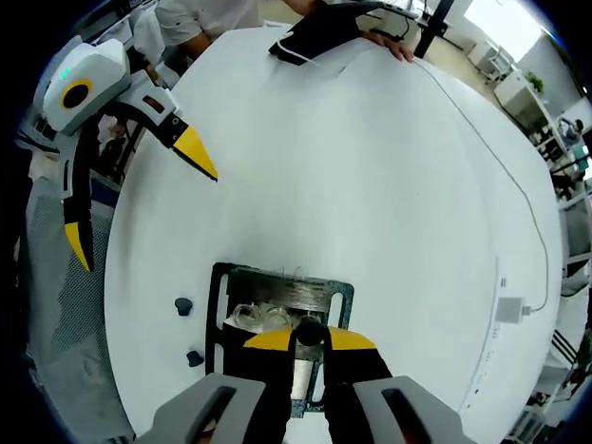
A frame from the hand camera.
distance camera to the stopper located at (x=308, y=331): 4.2 inches.
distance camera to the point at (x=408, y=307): 7.1 inches.
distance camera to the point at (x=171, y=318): 6.8 inches.
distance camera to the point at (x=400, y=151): 8.8 inches.
